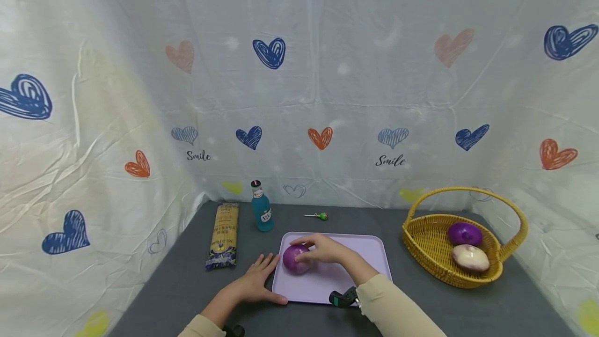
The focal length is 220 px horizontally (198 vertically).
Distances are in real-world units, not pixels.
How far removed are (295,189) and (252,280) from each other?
0.352m

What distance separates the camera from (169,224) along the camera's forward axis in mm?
684

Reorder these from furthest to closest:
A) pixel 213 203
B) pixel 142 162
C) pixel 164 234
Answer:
pixel 213 203
pixel 164 234
pixel 142 162

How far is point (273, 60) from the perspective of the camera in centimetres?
52.3

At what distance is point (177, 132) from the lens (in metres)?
0.684

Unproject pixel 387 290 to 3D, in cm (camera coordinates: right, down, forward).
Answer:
(16.1, 25.6, 41.9)

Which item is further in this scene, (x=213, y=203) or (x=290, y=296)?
(x=213, y=203)

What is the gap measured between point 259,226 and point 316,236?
0.753ft

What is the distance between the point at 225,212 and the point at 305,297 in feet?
1.306

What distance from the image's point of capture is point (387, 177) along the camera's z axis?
27.82 inches

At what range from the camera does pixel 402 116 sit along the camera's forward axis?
582 millimetres

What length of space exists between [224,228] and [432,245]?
62.5cm

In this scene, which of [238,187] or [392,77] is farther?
[238,187]

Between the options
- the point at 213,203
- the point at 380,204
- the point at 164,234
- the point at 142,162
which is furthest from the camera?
the point at 213,203

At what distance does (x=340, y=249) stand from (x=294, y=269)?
0.502 ft

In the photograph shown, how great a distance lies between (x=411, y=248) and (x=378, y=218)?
6.07 inches

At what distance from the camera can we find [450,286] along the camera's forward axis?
1.831ft

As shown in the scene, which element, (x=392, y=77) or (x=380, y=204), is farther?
(x=380, y=204)

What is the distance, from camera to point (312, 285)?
0.566 metres

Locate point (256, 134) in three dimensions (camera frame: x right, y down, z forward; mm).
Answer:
(-135, -111, 657)

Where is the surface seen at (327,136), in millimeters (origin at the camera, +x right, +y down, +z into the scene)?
(73, -102, 640)

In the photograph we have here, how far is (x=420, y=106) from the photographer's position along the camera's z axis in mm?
563

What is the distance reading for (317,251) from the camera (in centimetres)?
53.4
